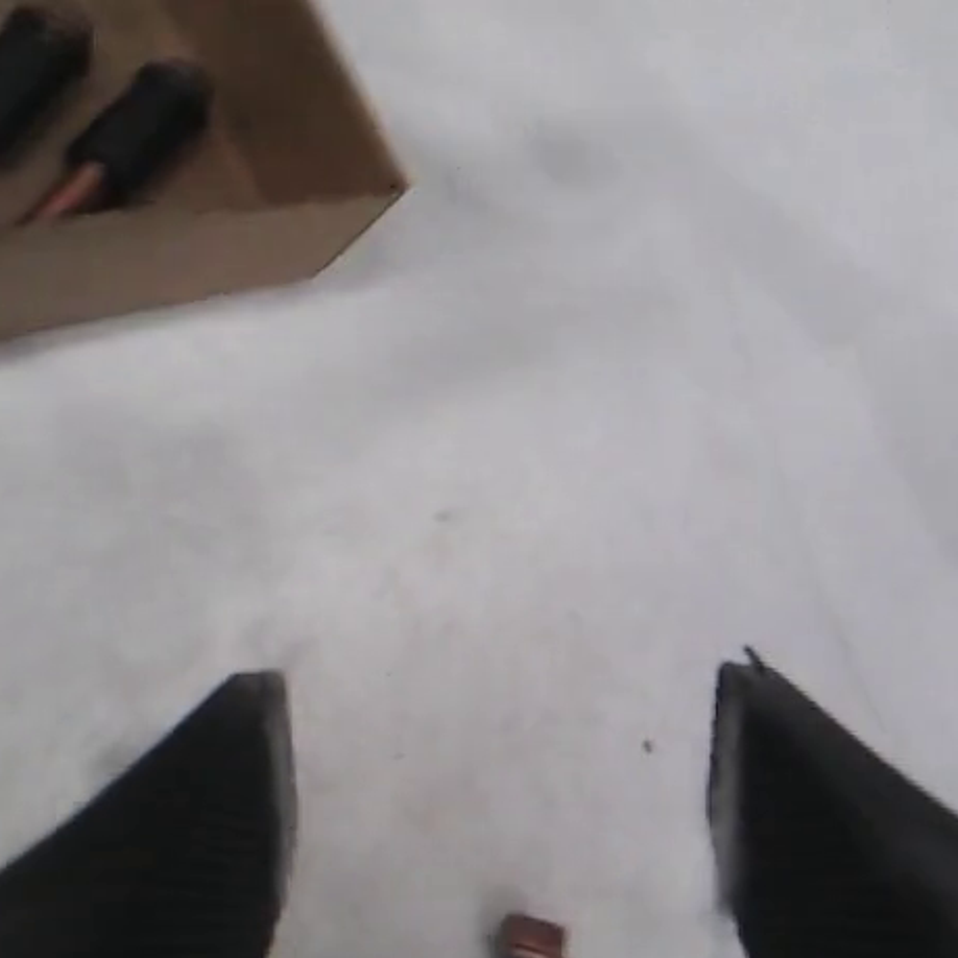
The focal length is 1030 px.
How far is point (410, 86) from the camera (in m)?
0.36
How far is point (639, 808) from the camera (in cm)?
29.8
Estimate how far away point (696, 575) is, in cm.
35.2
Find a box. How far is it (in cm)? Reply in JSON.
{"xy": [94, 261], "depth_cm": 21.8}
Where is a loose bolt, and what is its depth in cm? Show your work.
Pixel: (531, 950)
Endpoints: (497, 956), (566, 956)
Apparent span = 566 - 497 = 69 px
Physical span: about 1.7 cm
Depth = focal length * physical span / apparent span = 1030 * 1.7 / 69 = 25.4 cm
